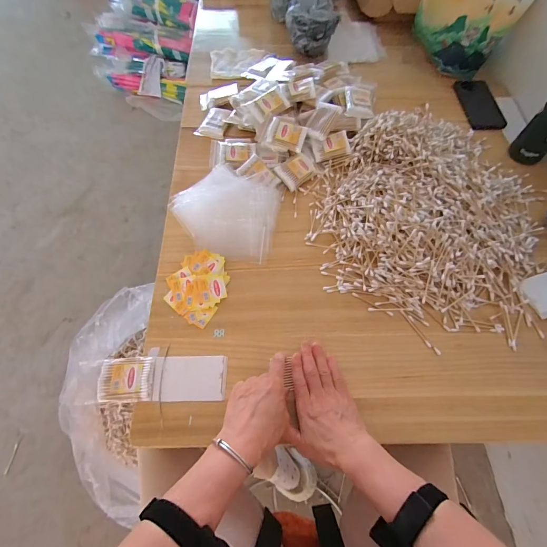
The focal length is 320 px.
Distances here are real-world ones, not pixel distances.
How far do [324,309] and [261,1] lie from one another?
1080 mm

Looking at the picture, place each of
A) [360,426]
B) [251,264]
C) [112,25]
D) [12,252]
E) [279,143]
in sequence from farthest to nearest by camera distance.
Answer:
[112,25], [12,252], [279,143], [251,264], [360,426]

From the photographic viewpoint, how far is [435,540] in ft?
0.932

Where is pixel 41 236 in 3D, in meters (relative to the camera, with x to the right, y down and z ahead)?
(-0.932, -0.147, 1.277)

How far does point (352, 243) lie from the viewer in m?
0.540

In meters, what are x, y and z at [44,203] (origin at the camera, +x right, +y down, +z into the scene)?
(-0.959, -0.293, 1.329)

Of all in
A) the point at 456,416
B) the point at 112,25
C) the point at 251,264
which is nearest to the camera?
the point at 456,416

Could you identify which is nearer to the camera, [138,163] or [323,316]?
[323,316]

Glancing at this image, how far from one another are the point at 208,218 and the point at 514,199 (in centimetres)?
54.8

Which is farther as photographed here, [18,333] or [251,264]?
[18,333]

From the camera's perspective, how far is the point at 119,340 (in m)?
0.857

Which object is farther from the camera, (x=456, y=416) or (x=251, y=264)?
(x=251, y=264)

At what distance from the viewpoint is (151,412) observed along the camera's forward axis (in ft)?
1.448

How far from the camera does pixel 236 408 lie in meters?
0.392

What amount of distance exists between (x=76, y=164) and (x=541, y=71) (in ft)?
5.248

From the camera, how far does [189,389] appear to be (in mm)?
459

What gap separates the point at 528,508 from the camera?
665 mm

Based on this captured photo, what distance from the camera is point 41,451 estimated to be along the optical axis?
91.0 centimetres

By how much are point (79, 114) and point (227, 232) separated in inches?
58.37

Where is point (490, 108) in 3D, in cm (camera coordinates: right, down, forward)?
(47.8, -36.3, 69.9)

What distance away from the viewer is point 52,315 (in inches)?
43.23

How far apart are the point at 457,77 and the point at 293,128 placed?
1.434 ft

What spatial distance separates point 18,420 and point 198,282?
34.93 inches
